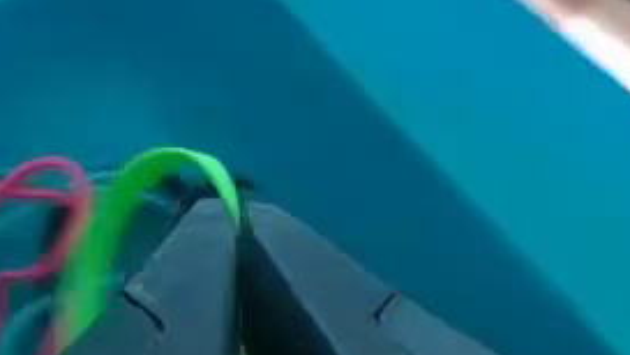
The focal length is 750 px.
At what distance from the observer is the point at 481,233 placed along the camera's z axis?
0.765 feet

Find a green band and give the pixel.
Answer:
(132, 229)

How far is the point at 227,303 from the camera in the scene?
0.08m

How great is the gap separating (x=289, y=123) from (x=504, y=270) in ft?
0.25

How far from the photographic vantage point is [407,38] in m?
0.23

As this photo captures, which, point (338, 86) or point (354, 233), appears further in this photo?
point (338, 86)

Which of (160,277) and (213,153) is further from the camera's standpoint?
(213,153)

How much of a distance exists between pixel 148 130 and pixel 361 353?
0.604ft

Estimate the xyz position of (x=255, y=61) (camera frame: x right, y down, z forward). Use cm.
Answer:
(-2.1, -4.0, 25.7)

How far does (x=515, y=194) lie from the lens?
0.732 ft

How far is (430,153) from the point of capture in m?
0.24

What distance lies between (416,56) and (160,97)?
0.08 m

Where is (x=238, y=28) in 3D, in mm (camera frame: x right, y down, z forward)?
(-27, -53, 264)

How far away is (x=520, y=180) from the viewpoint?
21.9cm

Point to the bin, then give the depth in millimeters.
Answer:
(411, 116), 242 millimeters

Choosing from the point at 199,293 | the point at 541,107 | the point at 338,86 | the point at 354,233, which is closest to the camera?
the point at 199,293

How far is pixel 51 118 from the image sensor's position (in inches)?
9.38

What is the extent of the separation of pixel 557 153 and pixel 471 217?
39mm

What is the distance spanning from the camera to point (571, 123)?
196mm
